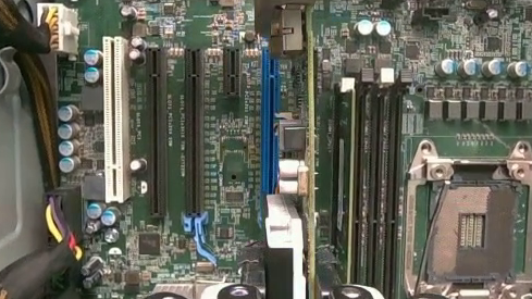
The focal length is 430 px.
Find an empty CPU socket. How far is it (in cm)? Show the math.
Position in the image: (471, 236)
Edge pixels: (469, 287), (472, 160)
Size in pixels = √((472 − 469)² + (287 − 160)²) = 127 px
True size ≈ 7.3 cm
Depth = focal length × true size / size in pixels = 430 × 7.3 / 127 = 24.7 cm
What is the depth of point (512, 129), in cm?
24.0
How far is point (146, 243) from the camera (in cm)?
23.7
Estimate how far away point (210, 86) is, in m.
0.234
